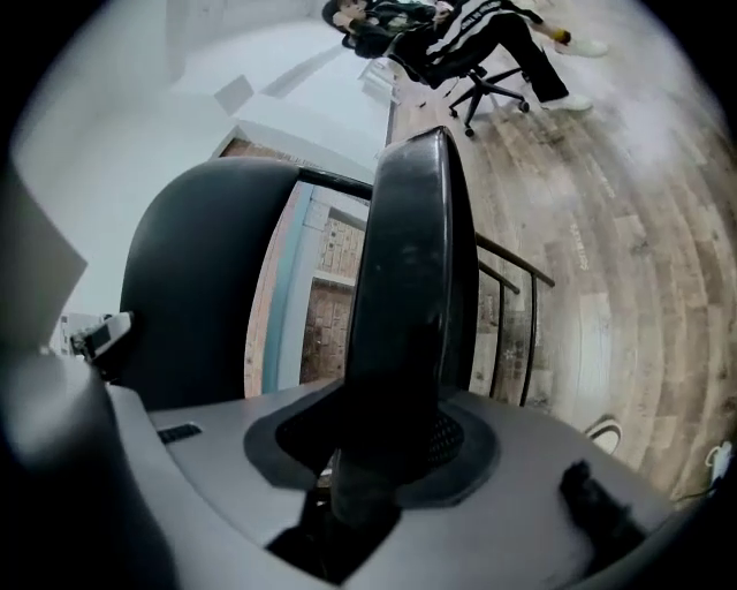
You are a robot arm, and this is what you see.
Am I right that the spot at pixel (339, 219) is closer to the camera than the spot at pixel (477, 193), or not?
Yep.
What's the camera's distance to the spot at pixel (339, 137), in mm?
The distance between the lens and the spot at pixel (339, 137) is 1151 millimetres.
The spot at pixel (289, 143): how much farther than the spot at pixel (470, 184), in mm?
The difference in camera distance, the spot at pixel (289, 143) minus the spot at pixel (470, 184), is 218 millimetres.
From the camera's point of view, which is nearer: the spot at pixel (356, 138) or the spot at pixel (495, 197)?
In the depth comparison of the spot at pixel (356, 138) and the spot at pixel (495, 197), the closer one is the spot at pixel (495, 197).
